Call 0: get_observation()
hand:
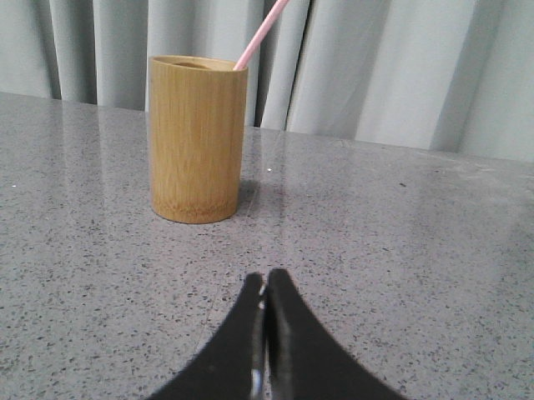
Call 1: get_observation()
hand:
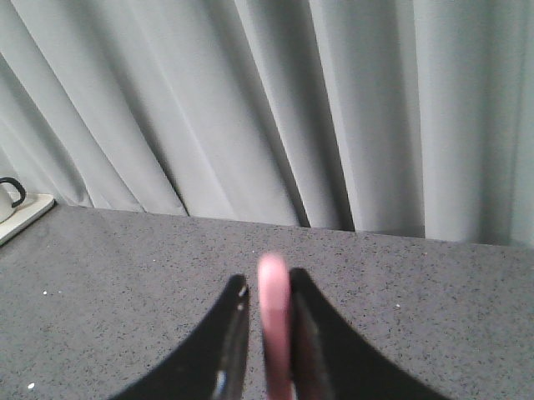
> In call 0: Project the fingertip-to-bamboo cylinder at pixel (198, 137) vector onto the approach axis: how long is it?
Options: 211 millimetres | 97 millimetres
211 millimetres
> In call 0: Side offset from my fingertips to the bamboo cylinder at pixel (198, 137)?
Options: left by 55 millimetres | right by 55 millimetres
left by 55 millimetres
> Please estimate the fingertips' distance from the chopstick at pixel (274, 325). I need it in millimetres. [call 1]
20 millimetres
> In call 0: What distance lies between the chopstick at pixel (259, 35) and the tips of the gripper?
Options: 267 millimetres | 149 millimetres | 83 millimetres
267 millimetres
